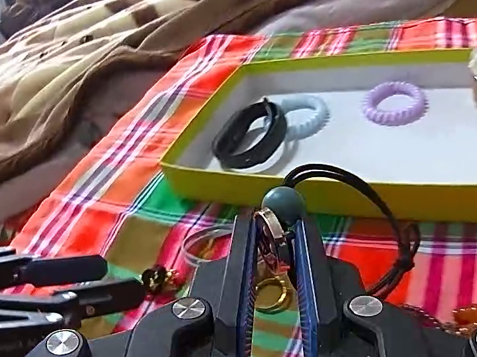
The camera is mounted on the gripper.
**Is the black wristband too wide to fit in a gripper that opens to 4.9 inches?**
No

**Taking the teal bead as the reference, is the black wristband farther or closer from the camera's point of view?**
Farther

